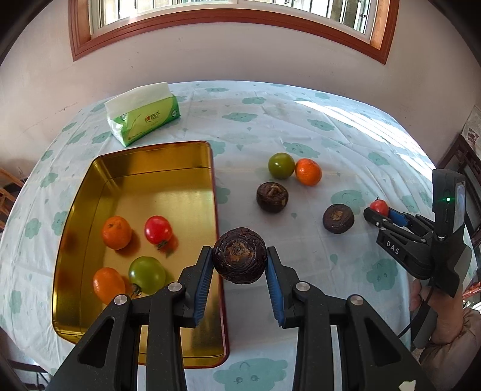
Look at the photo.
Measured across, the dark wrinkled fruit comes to 3.4 centimeters.
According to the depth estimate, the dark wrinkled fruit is 10.9 centimeters from the camera.
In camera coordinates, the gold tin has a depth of 17.2 centimeters.
